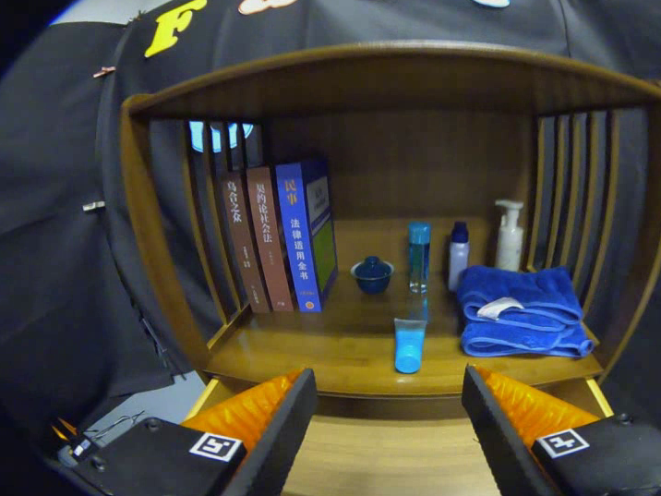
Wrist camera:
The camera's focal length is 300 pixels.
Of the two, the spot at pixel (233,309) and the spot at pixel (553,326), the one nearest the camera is the spot at pixel (553,326).
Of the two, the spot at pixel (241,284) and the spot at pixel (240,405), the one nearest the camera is the spot at pixel (240,405).
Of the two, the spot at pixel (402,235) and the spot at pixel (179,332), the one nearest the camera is the spot at pixel (179,332).
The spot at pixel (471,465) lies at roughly 24.9cm from the camera.
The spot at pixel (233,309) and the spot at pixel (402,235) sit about 35.6cm from each other.
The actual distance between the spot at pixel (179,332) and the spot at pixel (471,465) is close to 41.4cm.
